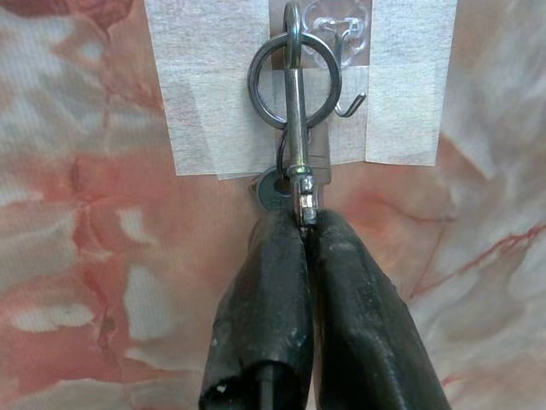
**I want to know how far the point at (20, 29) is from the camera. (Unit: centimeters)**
8.6 cm, roughly.

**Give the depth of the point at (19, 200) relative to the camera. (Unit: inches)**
4.0 in, roughly.

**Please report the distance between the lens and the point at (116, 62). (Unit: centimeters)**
9.6 cm from the camera.

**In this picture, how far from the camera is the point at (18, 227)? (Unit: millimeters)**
About 106 mm.

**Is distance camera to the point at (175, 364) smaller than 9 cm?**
No.

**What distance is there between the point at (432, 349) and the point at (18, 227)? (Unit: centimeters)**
~22.2 cm

